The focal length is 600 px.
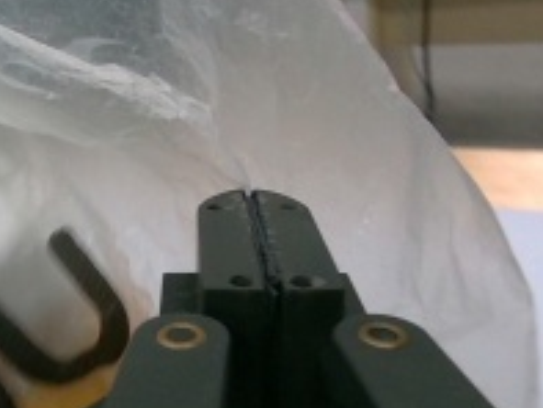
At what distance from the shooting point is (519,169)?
1.374 ft

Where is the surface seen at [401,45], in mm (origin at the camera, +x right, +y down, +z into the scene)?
(307, -381, 1490)

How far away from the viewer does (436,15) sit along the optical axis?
4.662 ft

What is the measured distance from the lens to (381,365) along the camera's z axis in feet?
0.226

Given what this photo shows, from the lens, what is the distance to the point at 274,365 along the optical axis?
8.4 centimetres

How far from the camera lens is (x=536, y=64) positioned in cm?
209.2

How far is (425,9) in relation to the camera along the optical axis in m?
1.397

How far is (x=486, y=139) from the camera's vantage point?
1757 mm

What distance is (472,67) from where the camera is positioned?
2.147m

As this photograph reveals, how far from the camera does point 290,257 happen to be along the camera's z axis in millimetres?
91
